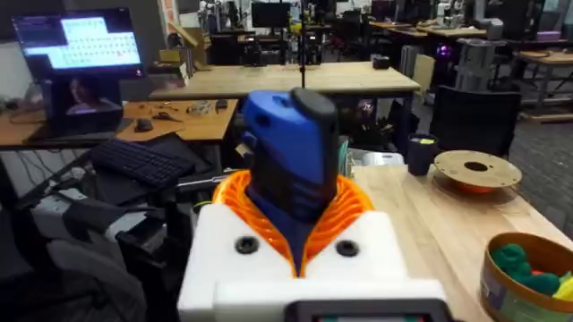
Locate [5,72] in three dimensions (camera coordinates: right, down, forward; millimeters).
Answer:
(-1831, -539, 2106)

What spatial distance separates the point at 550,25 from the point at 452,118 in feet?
12.47

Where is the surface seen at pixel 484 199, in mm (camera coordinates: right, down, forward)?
(478, 107, 802)

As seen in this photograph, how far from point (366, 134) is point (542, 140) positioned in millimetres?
1889

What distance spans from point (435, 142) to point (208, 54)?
2939 millimetres

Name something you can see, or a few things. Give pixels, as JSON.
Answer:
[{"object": "screwdriver", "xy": [291, 165]}]

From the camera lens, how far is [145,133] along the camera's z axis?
1.54 m

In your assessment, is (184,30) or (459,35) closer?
(184,30)

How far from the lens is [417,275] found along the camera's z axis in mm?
596

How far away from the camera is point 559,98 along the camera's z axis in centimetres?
391.6

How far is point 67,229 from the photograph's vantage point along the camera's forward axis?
46.2 cm

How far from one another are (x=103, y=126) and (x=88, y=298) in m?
0.88

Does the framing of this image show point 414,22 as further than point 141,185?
Yes

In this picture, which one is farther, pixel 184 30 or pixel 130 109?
pixel 184 30

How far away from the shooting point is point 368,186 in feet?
2.87

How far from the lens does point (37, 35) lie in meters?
1.78

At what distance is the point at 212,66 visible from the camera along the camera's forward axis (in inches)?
121.48

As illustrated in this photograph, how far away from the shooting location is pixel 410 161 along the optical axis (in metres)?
0.92
